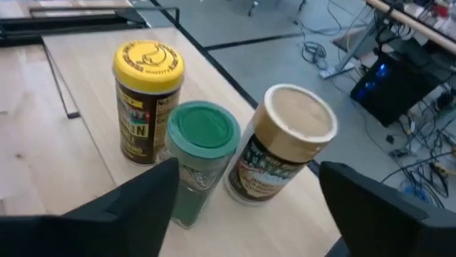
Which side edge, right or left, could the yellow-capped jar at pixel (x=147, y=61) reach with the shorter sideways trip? Left
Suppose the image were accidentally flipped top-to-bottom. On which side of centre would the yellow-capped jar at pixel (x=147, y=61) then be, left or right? Left
